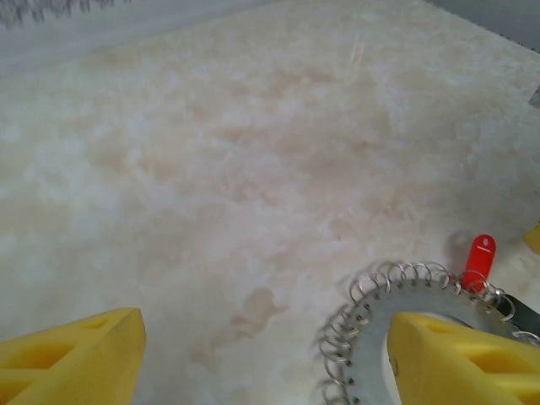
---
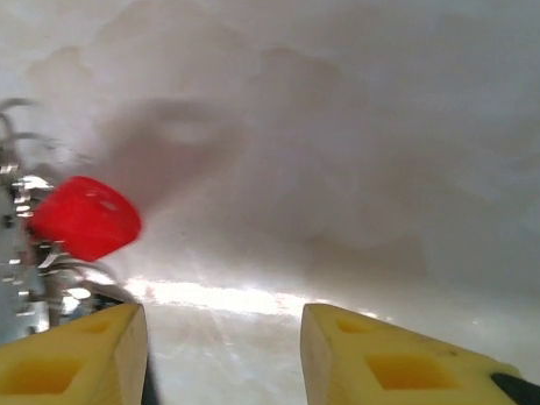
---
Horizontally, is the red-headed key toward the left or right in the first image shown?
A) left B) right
B)
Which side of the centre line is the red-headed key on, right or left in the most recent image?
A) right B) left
B)
